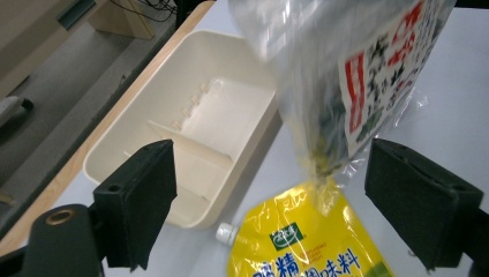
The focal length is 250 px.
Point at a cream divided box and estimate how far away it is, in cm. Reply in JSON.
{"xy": [202, 105], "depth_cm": 39.0}
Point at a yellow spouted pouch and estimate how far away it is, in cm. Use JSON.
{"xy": [302, 238], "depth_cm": 26.1}
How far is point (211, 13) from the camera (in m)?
0.518
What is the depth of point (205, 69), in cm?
38.7
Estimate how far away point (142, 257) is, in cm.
7.1
